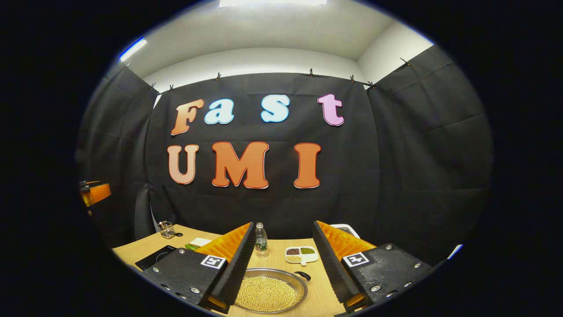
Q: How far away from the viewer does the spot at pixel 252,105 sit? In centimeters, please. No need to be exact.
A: 87 centimeters
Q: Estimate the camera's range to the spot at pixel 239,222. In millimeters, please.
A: 780 millimeters
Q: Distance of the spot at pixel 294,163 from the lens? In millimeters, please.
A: 826 millimeters
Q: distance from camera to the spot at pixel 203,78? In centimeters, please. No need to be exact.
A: 91 centimeters
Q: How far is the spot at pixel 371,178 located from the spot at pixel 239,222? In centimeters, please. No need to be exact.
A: 93 centimeters
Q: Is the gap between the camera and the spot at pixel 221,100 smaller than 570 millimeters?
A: no
